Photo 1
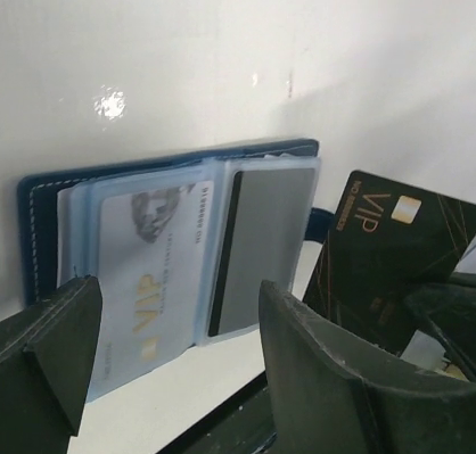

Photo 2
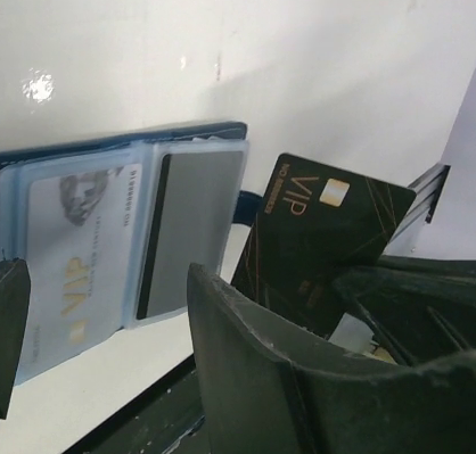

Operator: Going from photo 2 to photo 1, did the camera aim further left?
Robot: yes
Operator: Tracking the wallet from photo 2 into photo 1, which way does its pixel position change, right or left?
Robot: right
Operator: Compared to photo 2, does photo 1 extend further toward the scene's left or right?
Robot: left
